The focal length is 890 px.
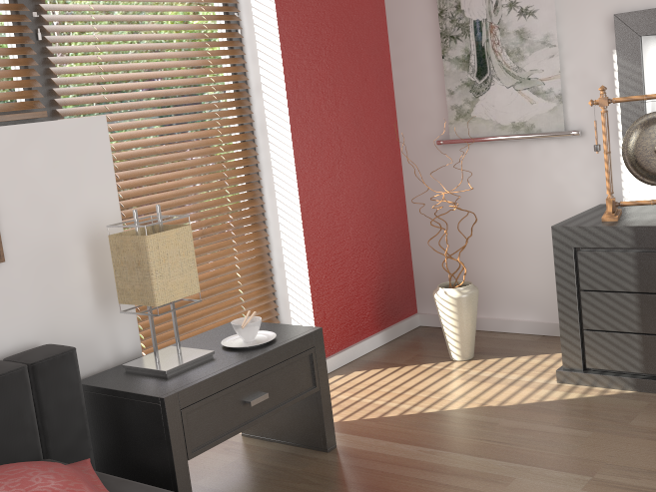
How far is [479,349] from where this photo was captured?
3.91 m

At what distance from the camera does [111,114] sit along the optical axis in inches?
125

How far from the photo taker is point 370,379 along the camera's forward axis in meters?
3.69

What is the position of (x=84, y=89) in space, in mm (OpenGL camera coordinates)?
(-844, 544, -3070)

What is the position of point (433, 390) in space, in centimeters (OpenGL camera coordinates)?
(41, -56, -347)

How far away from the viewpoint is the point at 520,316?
4.08m

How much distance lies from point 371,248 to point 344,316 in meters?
0.36

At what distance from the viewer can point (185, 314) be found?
343cm

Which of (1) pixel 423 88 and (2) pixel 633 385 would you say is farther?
(1) pixel 423 88

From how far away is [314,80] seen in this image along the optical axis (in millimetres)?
3768

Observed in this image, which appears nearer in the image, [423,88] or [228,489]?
[228,489]

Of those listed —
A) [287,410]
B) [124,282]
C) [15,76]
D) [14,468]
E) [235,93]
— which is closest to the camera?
[14,468]

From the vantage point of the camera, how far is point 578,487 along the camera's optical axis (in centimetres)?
253

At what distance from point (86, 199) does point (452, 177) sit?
76.4 inches

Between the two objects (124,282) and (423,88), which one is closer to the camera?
(124,282)

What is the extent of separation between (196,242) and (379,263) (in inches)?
40.2

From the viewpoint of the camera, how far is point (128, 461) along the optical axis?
8.47 ft

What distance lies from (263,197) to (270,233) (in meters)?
0.16

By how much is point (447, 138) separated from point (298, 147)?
814 millimetres

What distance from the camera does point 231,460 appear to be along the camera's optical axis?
3.03 metres

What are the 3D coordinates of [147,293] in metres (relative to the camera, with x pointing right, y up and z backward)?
(-0.53, -0.14, -2.60)

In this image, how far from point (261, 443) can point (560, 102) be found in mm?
1883

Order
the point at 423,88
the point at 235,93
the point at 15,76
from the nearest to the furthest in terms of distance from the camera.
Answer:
the point at 15,76 → the point at 235,93 → the point at 423,88
